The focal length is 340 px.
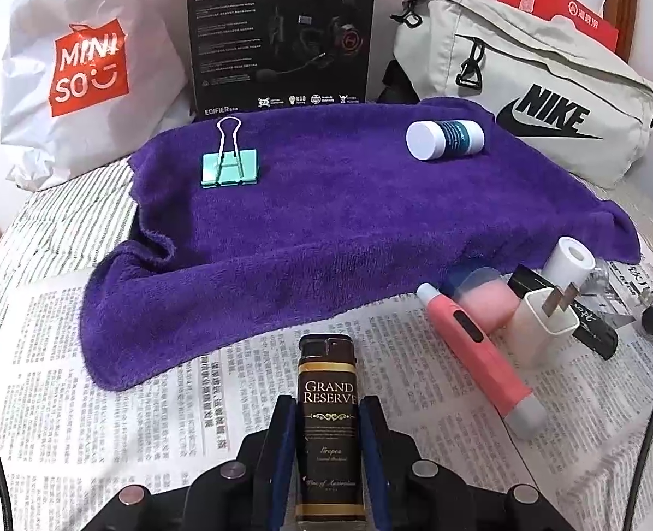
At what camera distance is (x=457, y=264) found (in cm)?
16.0

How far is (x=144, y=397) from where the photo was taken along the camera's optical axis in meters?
0.123

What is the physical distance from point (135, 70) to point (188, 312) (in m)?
0.276

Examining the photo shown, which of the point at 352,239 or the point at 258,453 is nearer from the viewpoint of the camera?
the point at 258,453

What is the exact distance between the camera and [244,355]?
0.465 ft

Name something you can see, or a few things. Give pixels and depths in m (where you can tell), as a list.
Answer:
- black headset box (283, 29)
- white Miniso bag (76, 67)
- purple towel (360, 225): 0.205 m
- green binder clip (230, 165): 0.238 m

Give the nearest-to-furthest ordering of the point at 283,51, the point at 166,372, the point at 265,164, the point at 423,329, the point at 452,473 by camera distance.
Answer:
the point at 452,473, the point at 166,372, the point at 423,329, the point at 265,164, the point at 283,51

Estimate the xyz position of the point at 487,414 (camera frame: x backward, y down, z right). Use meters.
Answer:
(-0.120, 0.061, 0.069)

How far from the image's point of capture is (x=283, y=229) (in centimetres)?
20.0

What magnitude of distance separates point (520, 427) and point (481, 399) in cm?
2.3

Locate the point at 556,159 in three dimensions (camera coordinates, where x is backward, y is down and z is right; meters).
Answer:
(-0.334, -0.145, 0.283)

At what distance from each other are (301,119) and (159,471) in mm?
288

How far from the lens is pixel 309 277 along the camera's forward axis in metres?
0.140

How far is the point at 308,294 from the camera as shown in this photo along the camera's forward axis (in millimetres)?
145

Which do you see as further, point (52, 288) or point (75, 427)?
point (52, 288)

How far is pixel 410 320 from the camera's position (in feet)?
0.522

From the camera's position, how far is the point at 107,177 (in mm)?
286

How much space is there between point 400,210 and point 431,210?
0.90 inches
